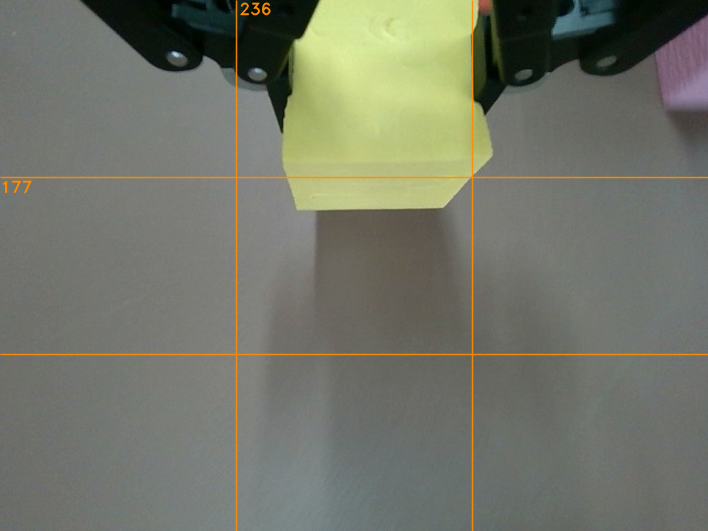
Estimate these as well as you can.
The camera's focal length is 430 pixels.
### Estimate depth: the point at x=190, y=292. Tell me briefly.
Maybe 219 mm.

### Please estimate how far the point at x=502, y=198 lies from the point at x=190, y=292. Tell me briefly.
I'd say 168 mm.

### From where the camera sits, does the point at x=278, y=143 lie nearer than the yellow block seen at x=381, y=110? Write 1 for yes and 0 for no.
0

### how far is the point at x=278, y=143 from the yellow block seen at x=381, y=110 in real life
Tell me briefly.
About 119 mm, straight-line.

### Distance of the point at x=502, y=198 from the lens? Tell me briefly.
Estimated at 222 mm.

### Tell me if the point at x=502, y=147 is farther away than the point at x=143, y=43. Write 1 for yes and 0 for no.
1

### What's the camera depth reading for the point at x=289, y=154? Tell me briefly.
The depth is 127 mm.

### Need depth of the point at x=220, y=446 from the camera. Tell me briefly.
It's about 201 mm away.

